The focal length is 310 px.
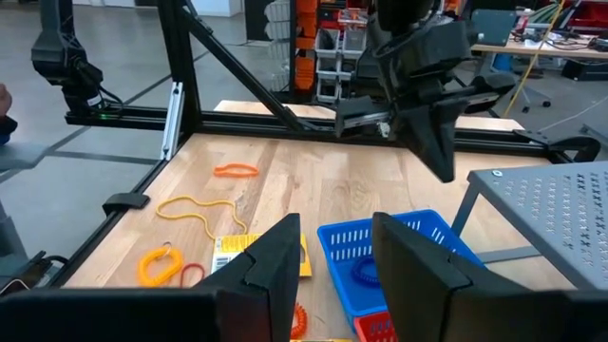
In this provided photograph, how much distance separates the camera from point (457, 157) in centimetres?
59.6

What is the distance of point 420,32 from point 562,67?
15.179ft

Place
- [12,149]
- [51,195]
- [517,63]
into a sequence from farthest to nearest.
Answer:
[517,63], [51,195], [12,149]

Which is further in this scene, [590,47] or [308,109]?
[590,47]

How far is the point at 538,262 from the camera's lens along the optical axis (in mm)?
389

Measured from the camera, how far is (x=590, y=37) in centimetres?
203.5

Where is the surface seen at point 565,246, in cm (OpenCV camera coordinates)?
(19.7, 5.6, 23.1)

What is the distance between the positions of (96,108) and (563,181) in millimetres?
802

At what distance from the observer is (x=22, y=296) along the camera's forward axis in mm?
35

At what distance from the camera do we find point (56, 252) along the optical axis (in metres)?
1.390

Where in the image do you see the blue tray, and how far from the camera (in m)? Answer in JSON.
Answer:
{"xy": [367, 272], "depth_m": 0.361}

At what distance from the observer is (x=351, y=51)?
203.7cm

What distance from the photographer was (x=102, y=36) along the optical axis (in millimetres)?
4418

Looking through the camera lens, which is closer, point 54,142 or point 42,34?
point 42,34

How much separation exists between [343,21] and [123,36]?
150.87 inches

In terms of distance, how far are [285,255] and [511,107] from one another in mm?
3524

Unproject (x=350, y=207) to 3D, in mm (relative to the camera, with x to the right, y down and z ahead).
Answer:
(67, 53, 466)

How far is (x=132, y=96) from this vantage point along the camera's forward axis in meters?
2.766
